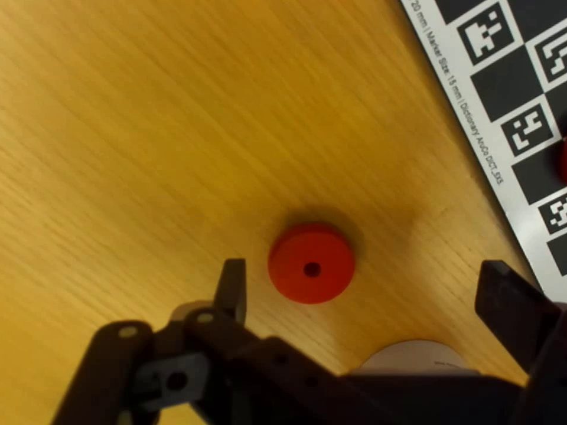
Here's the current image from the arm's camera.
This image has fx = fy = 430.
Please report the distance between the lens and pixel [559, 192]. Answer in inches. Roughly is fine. About 7 inches.
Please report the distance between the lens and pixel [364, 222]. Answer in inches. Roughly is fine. About 7 inches.
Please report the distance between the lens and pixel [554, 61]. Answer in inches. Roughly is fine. About 6 inches.
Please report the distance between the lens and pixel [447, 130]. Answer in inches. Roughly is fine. About 7 inches.
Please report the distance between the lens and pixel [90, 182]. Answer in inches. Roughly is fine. About 7 inches.
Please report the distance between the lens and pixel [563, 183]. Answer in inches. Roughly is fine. About 7 inches.
